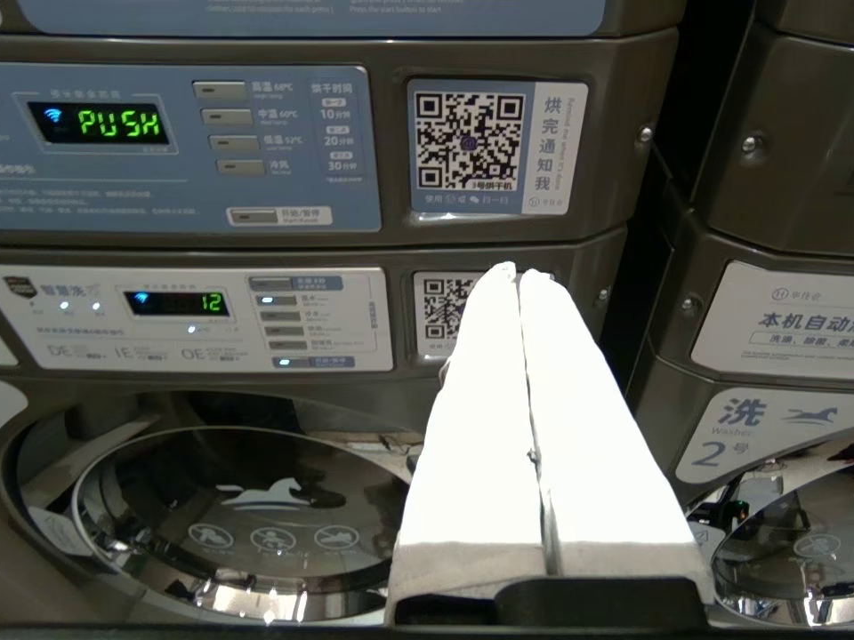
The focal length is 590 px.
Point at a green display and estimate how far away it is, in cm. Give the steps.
Location: (121, 123)
Endpoints: (35, 122), (162, 124)
Size in the image = √((162 − 35)² + (124 − 122)²) = 127 px
True size ≈ 7.0 cm
Distance from the camera = focal length × true size / size in the image = 590 × 7.0 / 127 = 32.5 cm
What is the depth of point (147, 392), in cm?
48.3
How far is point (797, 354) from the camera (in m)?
0.453
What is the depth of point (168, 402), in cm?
52.1
